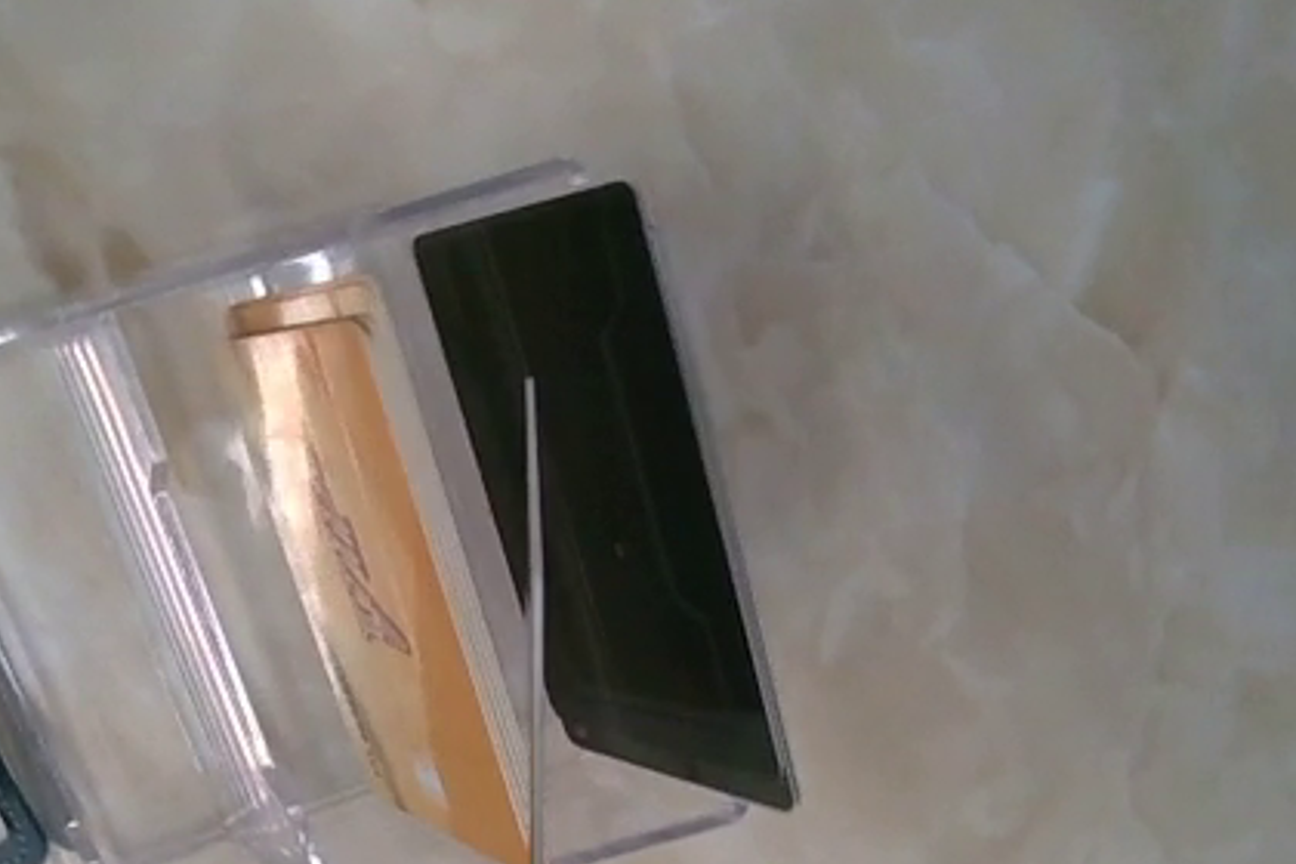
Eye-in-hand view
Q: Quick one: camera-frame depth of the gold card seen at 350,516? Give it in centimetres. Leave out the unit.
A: 17.9
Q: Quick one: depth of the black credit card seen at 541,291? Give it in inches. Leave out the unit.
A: 6.4
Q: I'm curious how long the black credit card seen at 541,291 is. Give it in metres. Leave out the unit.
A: 0.089
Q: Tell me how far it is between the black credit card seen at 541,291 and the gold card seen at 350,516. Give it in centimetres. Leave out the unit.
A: 4.4
